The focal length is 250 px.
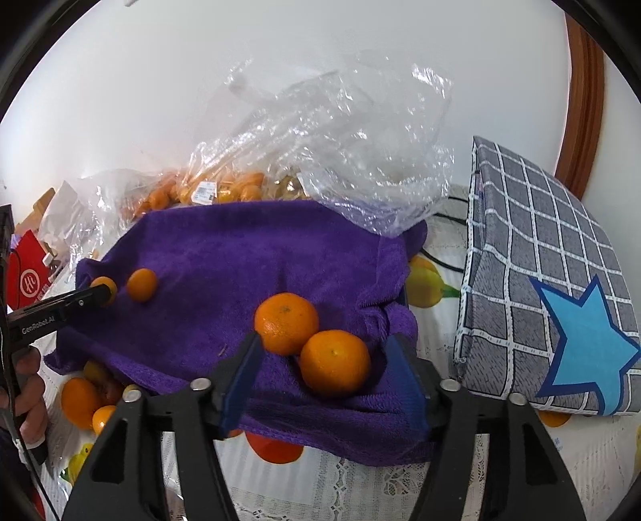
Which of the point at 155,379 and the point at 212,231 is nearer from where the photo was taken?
the point at 155,379

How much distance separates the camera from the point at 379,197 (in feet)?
0.740

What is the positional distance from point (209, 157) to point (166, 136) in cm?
15.3

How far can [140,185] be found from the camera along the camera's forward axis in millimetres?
329

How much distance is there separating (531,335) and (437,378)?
0.124 metres

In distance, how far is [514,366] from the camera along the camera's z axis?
0.115m

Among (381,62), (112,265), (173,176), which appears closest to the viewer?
(381,62)

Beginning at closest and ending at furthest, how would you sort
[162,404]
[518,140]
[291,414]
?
[162,404]
[291,414]
[518,140]

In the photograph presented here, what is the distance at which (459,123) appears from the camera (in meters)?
0.303

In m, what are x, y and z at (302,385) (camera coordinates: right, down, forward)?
(-0.013, 0.067, 0.136)

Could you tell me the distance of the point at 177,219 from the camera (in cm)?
27.5

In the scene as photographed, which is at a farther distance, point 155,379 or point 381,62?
point 381,62

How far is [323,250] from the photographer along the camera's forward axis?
0.783ft

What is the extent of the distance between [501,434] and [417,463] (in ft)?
0.254

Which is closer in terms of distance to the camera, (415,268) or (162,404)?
(162,404)

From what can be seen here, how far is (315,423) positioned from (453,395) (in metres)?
0.064

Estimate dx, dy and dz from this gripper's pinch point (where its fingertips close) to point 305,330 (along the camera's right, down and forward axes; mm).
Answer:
(-12, -2, 17)

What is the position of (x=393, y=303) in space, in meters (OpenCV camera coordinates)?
(0.046, 0.021, 0.161)

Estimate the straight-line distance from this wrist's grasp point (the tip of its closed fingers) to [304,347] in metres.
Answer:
0.017

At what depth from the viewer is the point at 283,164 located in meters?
0.303

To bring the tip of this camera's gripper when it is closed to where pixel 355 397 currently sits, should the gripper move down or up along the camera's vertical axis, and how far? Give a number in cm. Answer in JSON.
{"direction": "down", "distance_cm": 2.9}

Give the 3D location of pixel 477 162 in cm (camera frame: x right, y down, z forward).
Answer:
(19.4, -14.0, 24.7)

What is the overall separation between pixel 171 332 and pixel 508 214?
1.088 ft

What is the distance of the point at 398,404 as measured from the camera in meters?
0.099

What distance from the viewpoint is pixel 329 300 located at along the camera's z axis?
19.2 cm

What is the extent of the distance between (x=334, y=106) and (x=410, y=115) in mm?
130

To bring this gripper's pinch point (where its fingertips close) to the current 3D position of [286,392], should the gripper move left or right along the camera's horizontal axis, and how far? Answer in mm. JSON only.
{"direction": "left", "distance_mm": 24}
